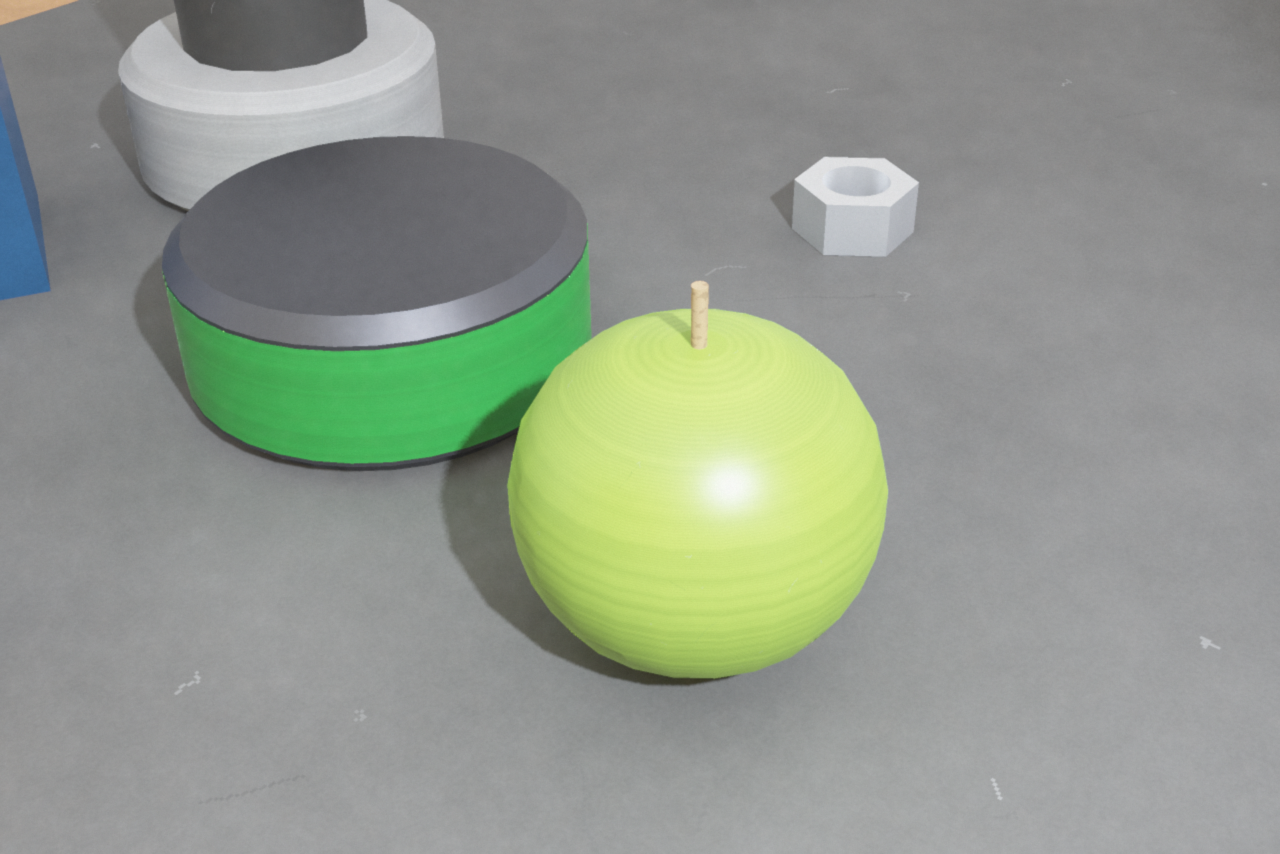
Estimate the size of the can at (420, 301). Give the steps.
Actual size ≈ 8.0 cm
Edge pixels: (172, 316), (589, 291)
Size in the image = √((589 - 172)² + (316 - 291)²) = 418 px
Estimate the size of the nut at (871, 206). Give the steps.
Actual size ≈ 2.9 cm
Edge pixels: (793, 205), (915, 208)
Size in the image = √((915 - 793)² + (208 - 205)²) = 122 px
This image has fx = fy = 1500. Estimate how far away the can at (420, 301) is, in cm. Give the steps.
Depth = focal length × actual size / size in the image = 1500 × 8.0 / 418 = 28.7 cm
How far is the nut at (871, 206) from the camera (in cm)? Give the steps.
Depth = focal length × actual size / size in the image = 1500 × 2.9 / 122 = 35.7 cm
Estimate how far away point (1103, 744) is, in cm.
23.1
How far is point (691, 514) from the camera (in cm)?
20.9
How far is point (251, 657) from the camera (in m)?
0.25
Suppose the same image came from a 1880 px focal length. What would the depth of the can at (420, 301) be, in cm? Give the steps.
Depth = focal length × actual size / size in the image = 1880 × 8.0 / 418 = 36.0 cm
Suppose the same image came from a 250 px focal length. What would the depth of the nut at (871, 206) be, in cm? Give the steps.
Depth = focal length × actual size / size in the image = 250 × 2.9 / 122 = 5.9 cm
